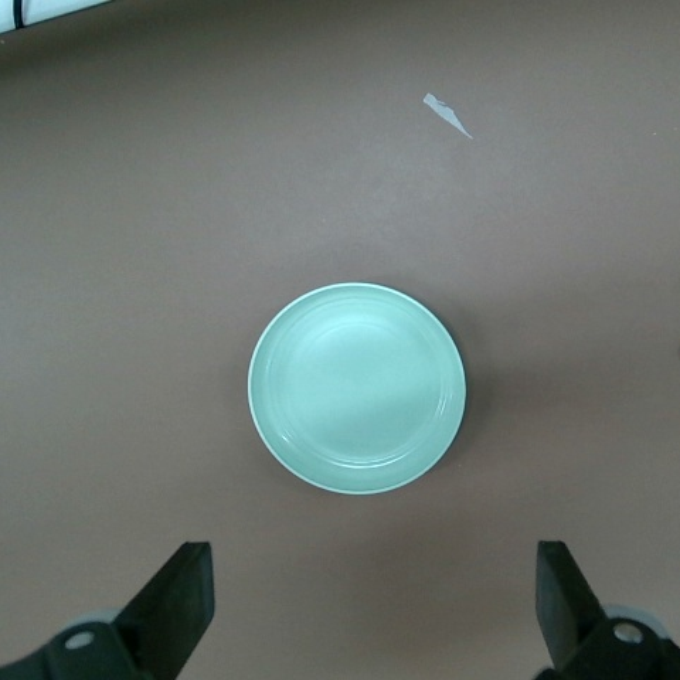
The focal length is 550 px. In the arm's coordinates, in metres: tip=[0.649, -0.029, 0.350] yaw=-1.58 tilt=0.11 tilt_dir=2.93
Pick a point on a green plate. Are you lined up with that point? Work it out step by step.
Green plate: pixel (357, 383)
Spot straight below the gripper: (408, 338)
Gap right in the picture ≈ -0.049 m
Gap up in the picture ≈ -0.042 m
Picture right, in the arm's axes = (cos(yaw), sin(yaw)) = (cos(-1.58), sin(-1.58)) = (-0.009, -1.000)
Picture up, in the arm's axes = (-sin(yaw), cos(yaw)) = (1.000, -0.009)
Move = gap right × picture right + gap up × picture up = -0.049 × (-0.009, -1.000) + (-0.042) × (1.000, -0.009) = (-0.042, 0.049) m
Goal = tip + move = (0.649, -0.029) + (-0.042, 0.049) = (0.607, 0.020) m
Length of the move = √((-0.042)² + 0.049²) = 0.065 m
Lined up (within 0.02 m)? 0.065 ≥ 0.02, so no
